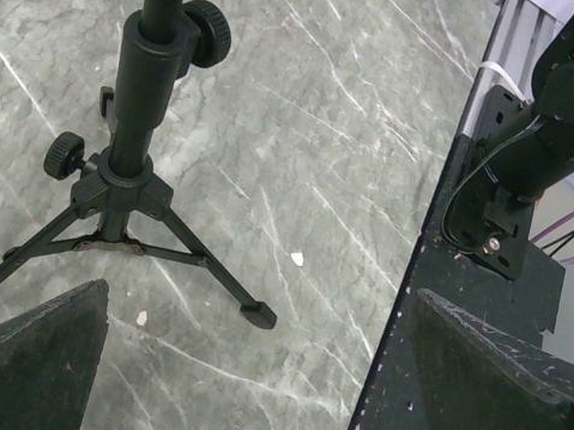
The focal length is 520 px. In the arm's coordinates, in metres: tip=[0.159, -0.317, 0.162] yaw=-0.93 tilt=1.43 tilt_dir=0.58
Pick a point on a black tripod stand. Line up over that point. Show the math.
Black tripod stand: at (131, 173)
Going straight down, the gripper lands at: (162, 401)
Gap right in the picture ≈ -0.040 m
Gap up in the picture ≈ 0.068 m
Picture right, in the arm's axes = (cos(yaw), sin(yaw)) = (cos(-0.93), sin(-0.93)) = (0.598, -0.802)
Picture up, in the arm's axes = (-sin(yaw), cos(yaw)) = (0.802, 0.598)
Move = gap right * picture right + gap up * picture up = -0.040 * (0.598, -0.802) + 0.068 * (0.802, 0.598) = (0.031, 0.073) m
Target = tip + move = (0.159, -0.317) + (0.031, 0.073) = (0.190, -0.244) m
Distance to move = sqrt(0.031^2 + 0.073^2) = 0.079 m
Lined up to begin with (within 0.02 m)? 0.079 >= 0.02, so no
